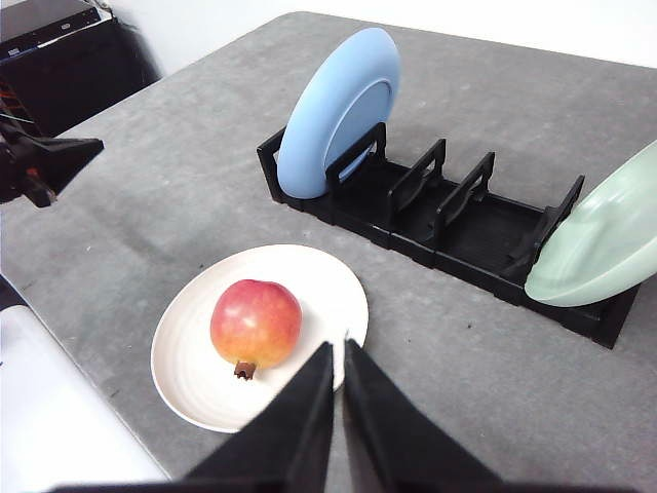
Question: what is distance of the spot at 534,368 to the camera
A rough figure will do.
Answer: 15 in

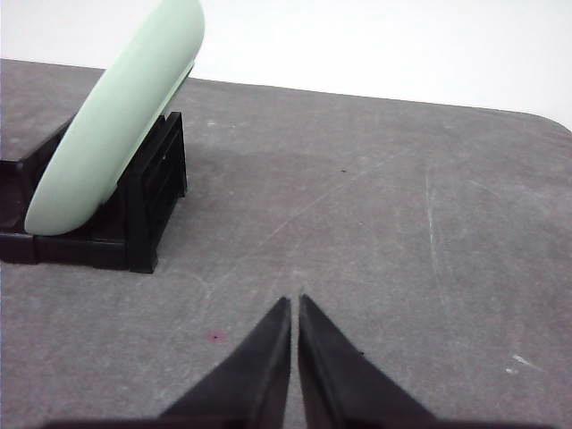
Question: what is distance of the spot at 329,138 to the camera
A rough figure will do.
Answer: 21 in

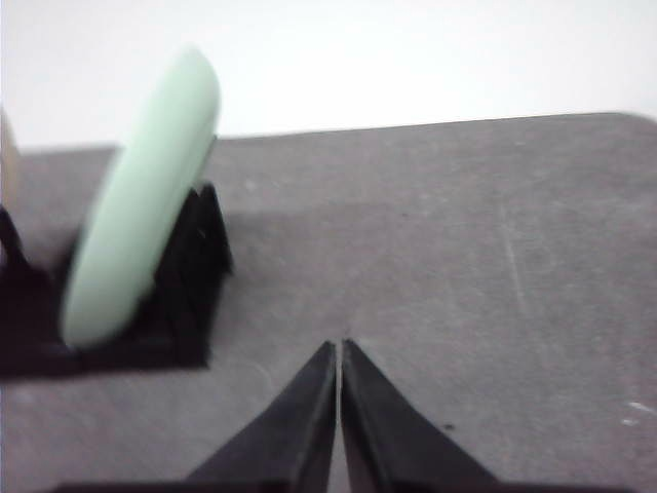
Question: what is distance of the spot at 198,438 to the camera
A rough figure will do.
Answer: 10 in

